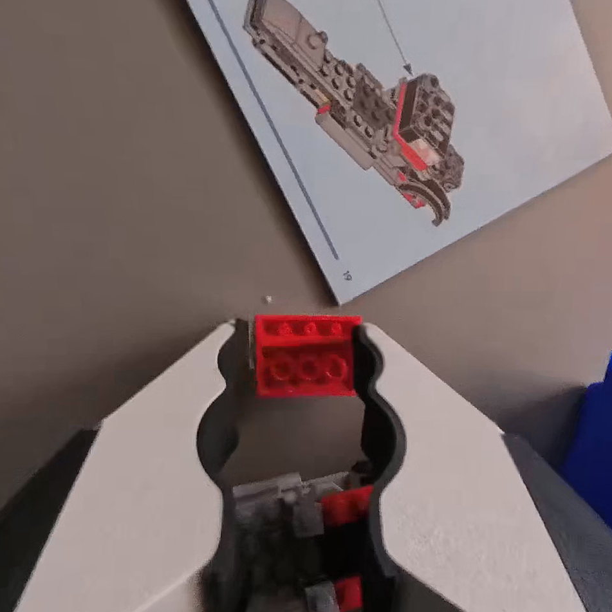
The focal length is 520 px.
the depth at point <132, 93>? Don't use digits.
Sixteen centimetres.
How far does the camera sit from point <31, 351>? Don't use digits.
Fourteen centimetres.
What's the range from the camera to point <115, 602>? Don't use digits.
Six centimetres.
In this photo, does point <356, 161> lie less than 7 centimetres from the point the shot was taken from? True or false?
False.
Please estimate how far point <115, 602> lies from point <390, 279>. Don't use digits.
Thirteen centimetres.
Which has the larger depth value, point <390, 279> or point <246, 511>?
Point <390, 279>.
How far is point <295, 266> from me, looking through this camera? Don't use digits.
Seventeen centimetres.
